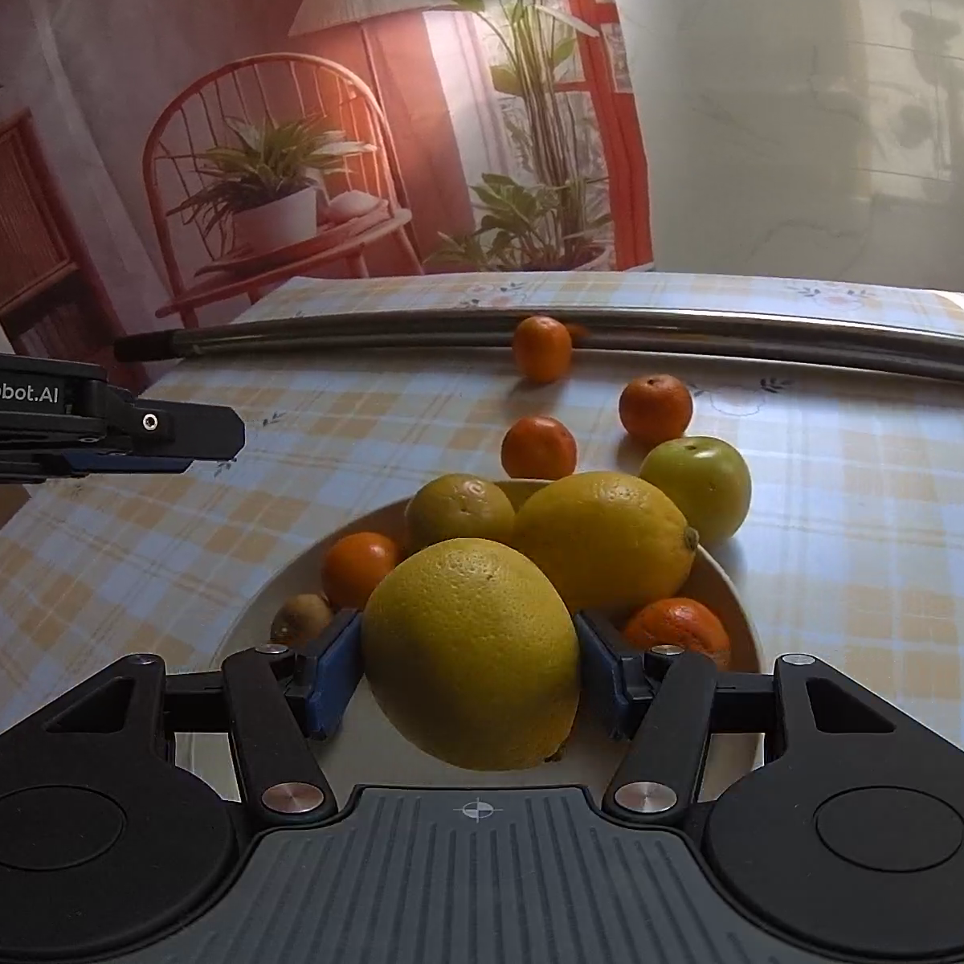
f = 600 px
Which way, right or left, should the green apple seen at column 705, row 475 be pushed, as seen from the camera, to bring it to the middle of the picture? Left.
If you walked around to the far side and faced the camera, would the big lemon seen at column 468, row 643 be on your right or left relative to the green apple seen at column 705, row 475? Right.
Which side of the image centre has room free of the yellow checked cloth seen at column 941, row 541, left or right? Left.
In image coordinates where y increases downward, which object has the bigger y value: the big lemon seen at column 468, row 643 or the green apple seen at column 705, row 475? The big lemon.
